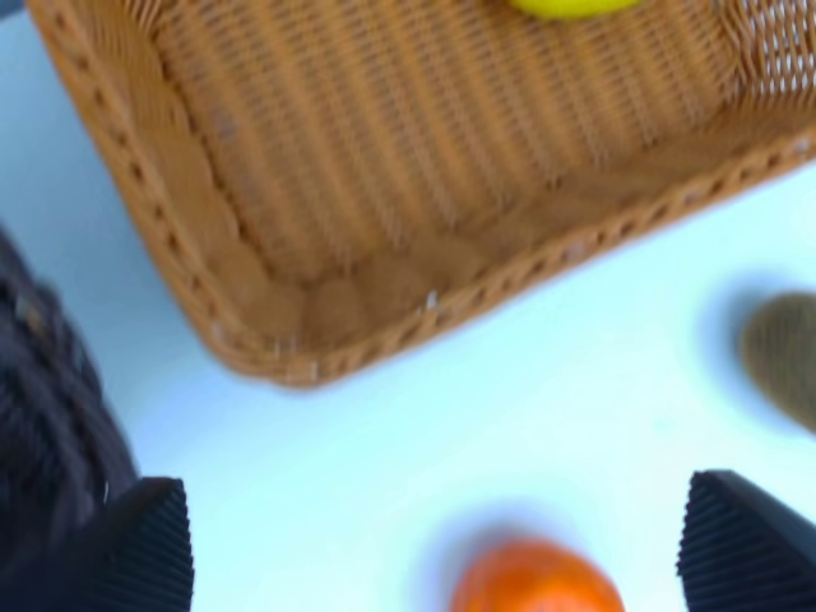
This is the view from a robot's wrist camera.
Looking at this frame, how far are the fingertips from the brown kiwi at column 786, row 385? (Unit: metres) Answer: 0.256 metres
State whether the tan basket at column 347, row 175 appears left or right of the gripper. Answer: left
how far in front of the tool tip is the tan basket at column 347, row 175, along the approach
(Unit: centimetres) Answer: 20.7 centimetres
